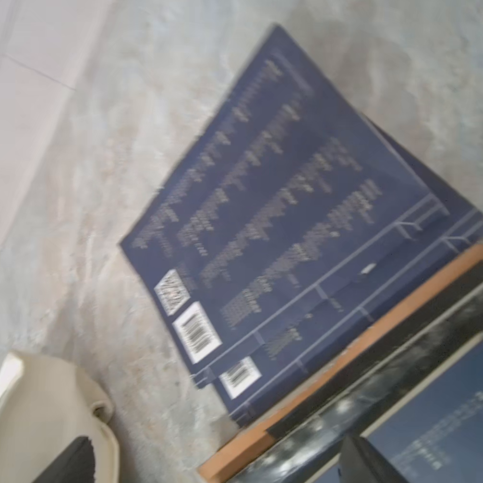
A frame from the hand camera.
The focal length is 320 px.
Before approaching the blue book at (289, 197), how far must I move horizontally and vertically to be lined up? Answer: Right 4.2 cm, up 3.1 cm
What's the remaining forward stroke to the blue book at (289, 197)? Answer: Approx. 13.4 cm
